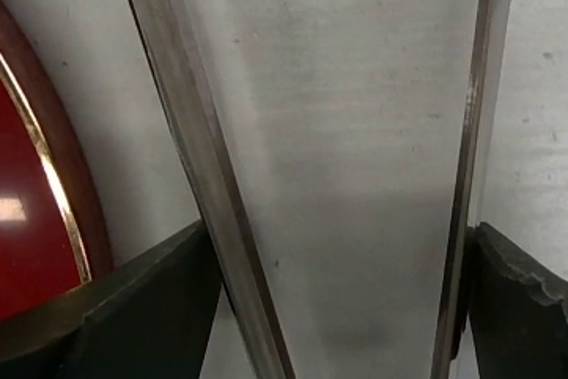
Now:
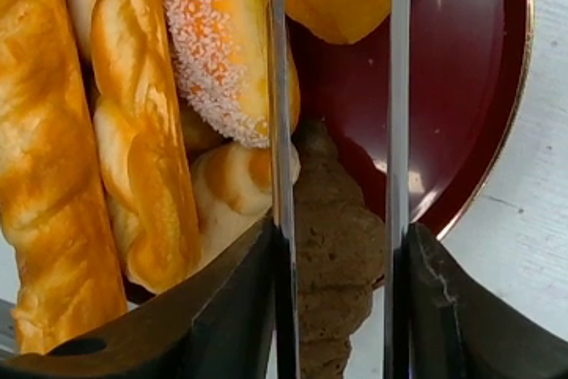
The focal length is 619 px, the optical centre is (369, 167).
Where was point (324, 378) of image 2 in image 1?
out of view
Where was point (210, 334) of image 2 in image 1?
on the gripper
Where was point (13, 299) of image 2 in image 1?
out of view
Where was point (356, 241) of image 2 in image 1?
out of view
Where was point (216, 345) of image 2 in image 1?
on the gripper
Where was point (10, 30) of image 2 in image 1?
out of view
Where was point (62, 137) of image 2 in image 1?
out of view
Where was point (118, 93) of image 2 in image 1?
out of view
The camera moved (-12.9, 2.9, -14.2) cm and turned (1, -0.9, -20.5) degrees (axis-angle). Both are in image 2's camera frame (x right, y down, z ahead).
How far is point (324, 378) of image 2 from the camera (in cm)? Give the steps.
Match in image 1: out of view, so can't triangulate
Depth by eye ≈ 26.3 cm
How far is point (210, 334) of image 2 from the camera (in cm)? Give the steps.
Match in image 1: it moves with the camera, so can't triangulate
Depth by eye ≈ 8.4 cm
